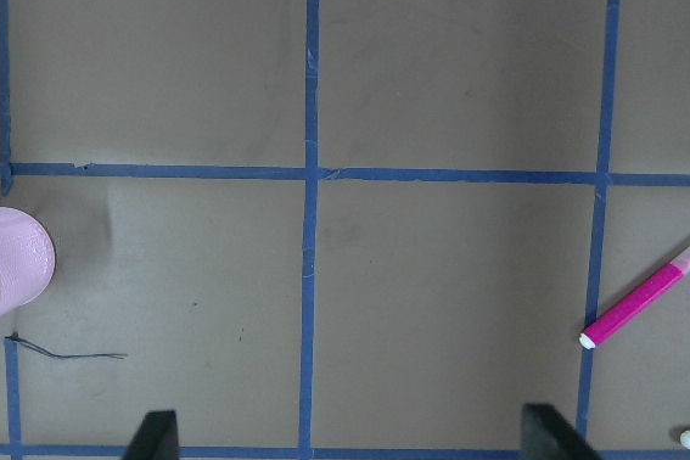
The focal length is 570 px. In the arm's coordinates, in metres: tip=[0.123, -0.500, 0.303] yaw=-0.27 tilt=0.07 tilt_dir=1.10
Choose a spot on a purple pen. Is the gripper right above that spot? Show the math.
Purple pen: at (602, 331)
Spot straight below the gripper: (315, 270)
Gap right in the picture ≈ 0.234 m
Gap up in the picture ≈ -0.056 m
Picture right, in the arm's axes = (cos(yaw), sin(yaw)) = (cos(-0.27), sin(-0.27)) = (0.964, -0.267)
Picture up, in the arm's axes = (-sin(yaw), cos(yaw)) = (0.267, 0.964)
Move = gap right · picture right + gap up · picture up = 0.234 · (0.964, -0.267) + (-0.056) · (0.267, 0.964) = (0.211, -0.116) m
New position = tip + move = (0.123, -0.500) + (0.211, -0.116) = (0.334, -0.616) m
Distance to move = √(0.211² + (-0.116)²) = 0.241 m
Lined up (within 0.02 m)? 0.241 ≥ 0.02, so no
